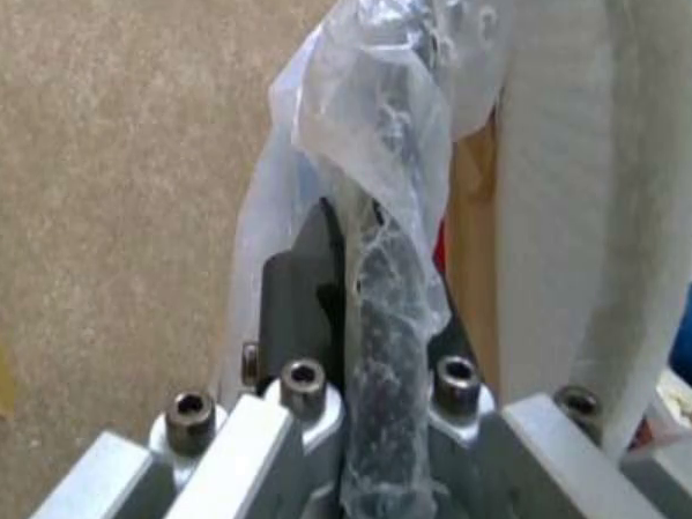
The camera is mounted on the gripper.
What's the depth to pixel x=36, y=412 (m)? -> 0.434 metres
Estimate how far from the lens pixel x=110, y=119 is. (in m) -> 0.547 metres
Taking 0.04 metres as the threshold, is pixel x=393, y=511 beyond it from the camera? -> Yes
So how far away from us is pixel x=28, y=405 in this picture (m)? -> 0.434 metres
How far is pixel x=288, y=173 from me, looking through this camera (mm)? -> 153 millimetres
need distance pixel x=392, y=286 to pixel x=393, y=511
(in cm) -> 3.1 centimetres
